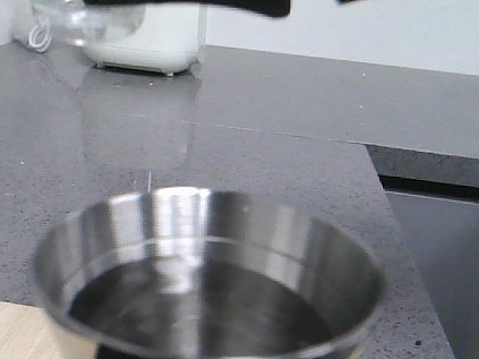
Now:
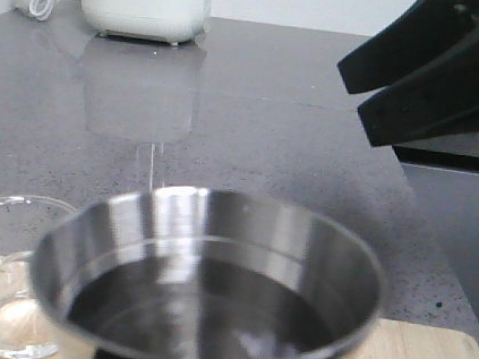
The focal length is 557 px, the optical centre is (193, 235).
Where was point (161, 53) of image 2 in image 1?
[157, 84]
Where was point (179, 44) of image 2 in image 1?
[175, 75]
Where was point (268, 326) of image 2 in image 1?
moved
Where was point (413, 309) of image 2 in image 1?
[393, 348]
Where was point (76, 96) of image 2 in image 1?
[72, 131]
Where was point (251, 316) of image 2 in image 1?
moved
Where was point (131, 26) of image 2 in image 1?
[128, 58]
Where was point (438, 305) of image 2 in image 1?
[418, 343]
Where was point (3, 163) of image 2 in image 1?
[0, 202]
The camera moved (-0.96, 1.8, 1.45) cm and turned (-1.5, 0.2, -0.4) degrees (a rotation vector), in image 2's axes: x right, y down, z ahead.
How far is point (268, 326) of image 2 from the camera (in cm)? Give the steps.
In image 1: it moved, so can't triangulate
Depth ≈ 10.2 cm
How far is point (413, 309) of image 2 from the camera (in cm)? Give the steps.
In image 1: (393, 348)
Lens distortion: small
Corrected for the turn = (393, 348) rotated by (1.5, -0.2, 0.4) degrees = (389, 334)
Shift in y = 334 - 309 = 25 px
Pixels from centre = 334 - 235 = 99 px
Depth = (focal length × move down - pixels from centre × move ahead) / shift = (557 × 1.8 - 99 × 1.45) / 25 = (1002.6 - 143.55) / 25 = 859.05 / 25 = 34.4 cm
